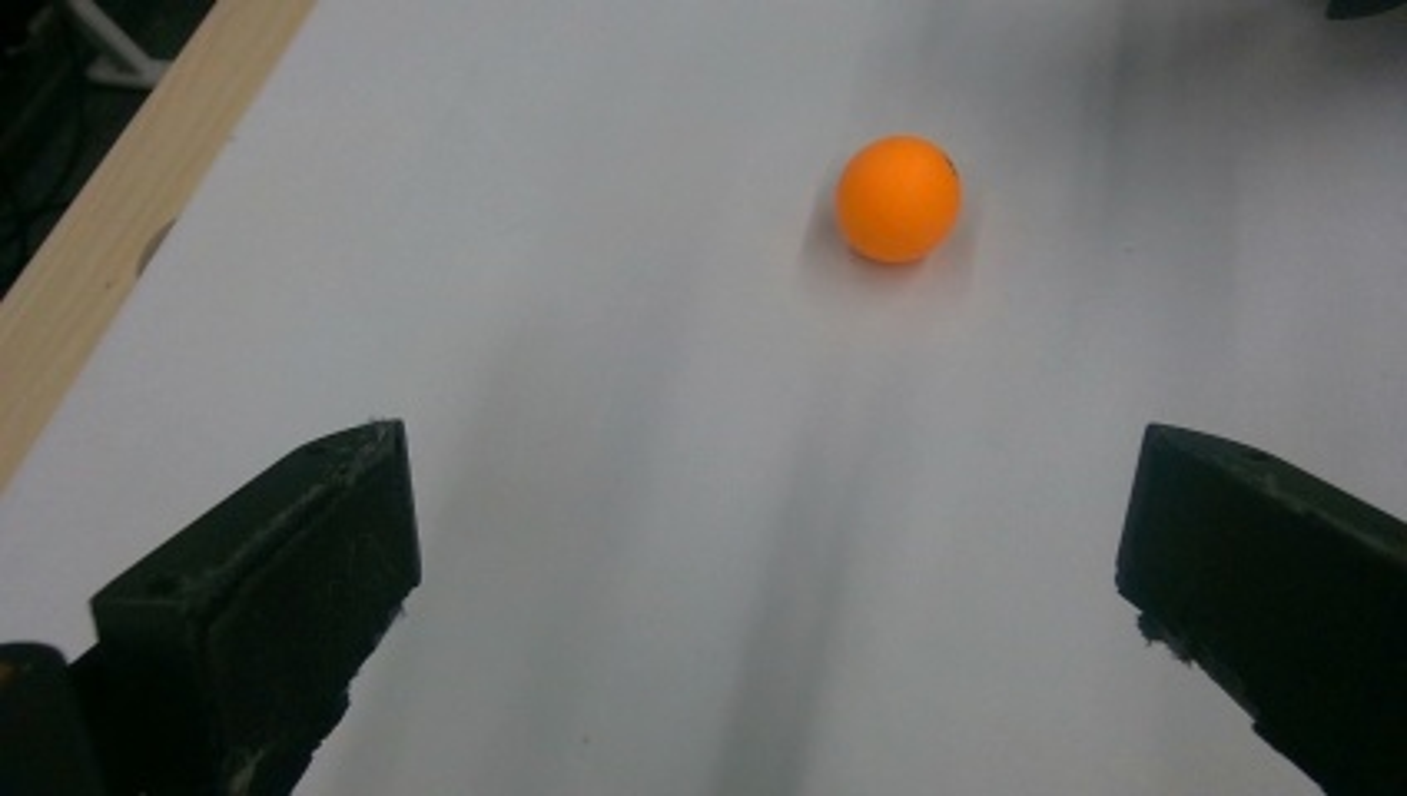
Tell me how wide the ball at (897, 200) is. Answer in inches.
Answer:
That'd be about 1.5 in.
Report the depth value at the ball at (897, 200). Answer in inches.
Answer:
Approximately 8.8 in.
